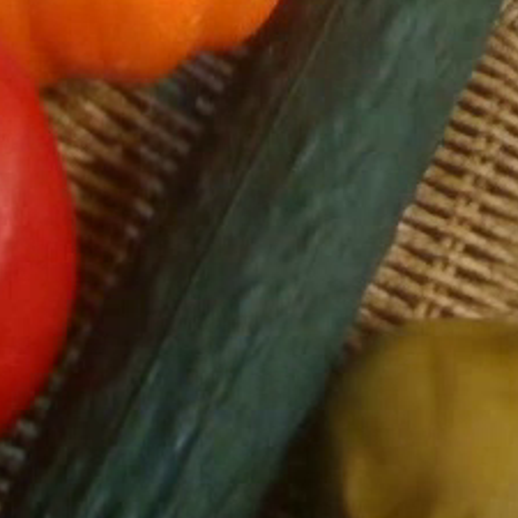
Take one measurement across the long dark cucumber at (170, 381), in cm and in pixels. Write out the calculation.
True size: about 3.6 cm
Opposite edges: (86, 334), (286, 448)
Size in the image = sqrt((286 - 86)^2 + (448 - 334)^2) = 230 px
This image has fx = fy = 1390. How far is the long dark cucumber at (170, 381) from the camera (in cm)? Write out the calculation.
Depth = focal length * true size / size in the image = 1390 * 3.6 / 230 = 21.8 cm
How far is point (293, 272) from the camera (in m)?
0.220
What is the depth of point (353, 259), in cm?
22.8
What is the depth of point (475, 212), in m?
0.281
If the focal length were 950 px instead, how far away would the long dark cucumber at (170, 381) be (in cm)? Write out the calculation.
Depth = focal length * true size / size in the image = 950 * 3.6 / 230 = 14.9 cm
